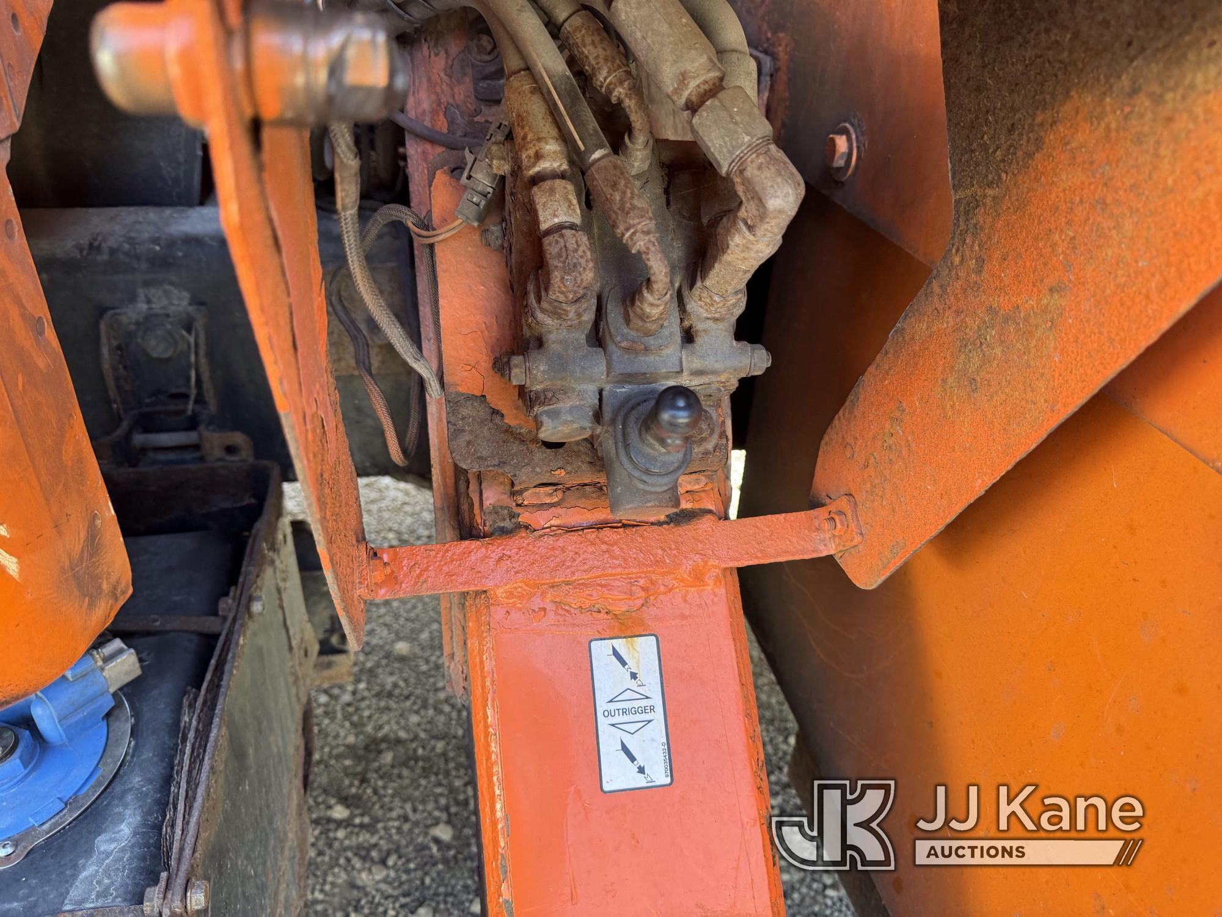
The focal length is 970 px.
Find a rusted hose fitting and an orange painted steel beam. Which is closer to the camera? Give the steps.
Rusted hose fitting: at (551, 210), depth ~ 65.0 cm
Orange painted steel beam: at (611, 552), depth ~ 76.0 cm
Compare the depths: 65.0 < 76.0
Closer: rusted hose fitting
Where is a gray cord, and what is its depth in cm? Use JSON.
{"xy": [358, 258], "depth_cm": 70.5}
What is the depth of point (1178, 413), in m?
0.590
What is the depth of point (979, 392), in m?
0.651
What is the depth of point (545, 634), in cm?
76.1
